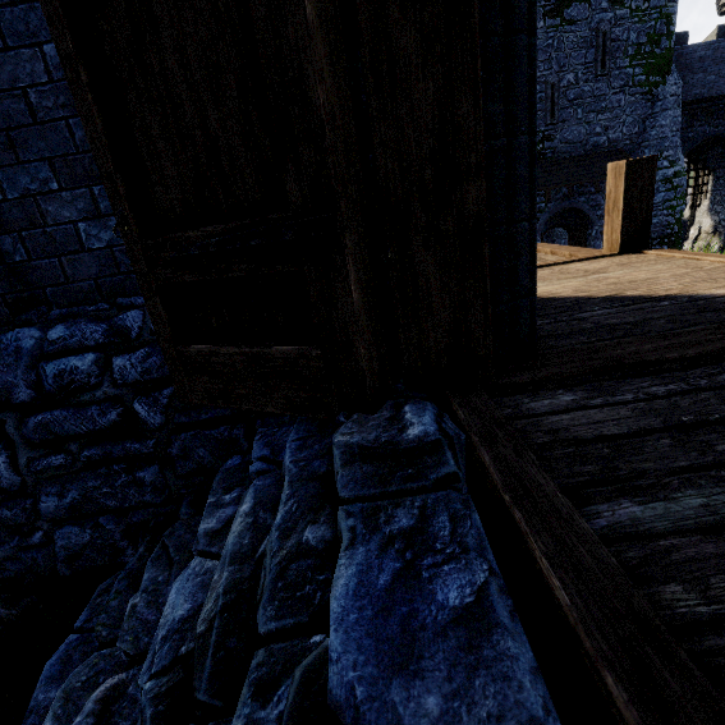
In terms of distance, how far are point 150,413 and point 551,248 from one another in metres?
6.13

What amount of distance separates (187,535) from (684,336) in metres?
2.87

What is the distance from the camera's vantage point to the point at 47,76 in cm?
247

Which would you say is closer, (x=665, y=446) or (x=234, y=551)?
(x=665, y=446)

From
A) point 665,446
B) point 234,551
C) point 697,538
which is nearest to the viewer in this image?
point 697,538

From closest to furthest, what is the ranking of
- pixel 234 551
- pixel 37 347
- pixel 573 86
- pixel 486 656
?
pixel 486 656, pixel 234 551, pixel 37 347, pixel 573 86

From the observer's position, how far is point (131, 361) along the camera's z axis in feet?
8.29

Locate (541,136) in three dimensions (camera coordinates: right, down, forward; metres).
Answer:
(8.86, -11.16, 20.81)

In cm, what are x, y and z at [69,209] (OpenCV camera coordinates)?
(-191, -99, 271)

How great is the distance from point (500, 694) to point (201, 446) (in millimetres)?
2207

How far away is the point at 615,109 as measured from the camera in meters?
20.5

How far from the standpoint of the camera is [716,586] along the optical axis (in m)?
0.87

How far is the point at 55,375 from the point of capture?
2491mm

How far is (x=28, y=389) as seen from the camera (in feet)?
8.18

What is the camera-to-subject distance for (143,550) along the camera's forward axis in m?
2.41

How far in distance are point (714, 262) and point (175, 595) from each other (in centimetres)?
477

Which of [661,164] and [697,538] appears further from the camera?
[661,164]

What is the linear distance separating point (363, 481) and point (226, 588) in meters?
0.69

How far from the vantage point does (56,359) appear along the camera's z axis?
252 cm

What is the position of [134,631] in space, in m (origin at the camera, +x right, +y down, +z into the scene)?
(-1.02, 1.21, 1.78)

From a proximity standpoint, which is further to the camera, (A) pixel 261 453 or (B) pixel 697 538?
(A) pixel 261 453

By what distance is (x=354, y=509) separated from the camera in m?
1.28

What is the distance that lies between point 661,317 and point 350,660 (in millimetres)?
2667
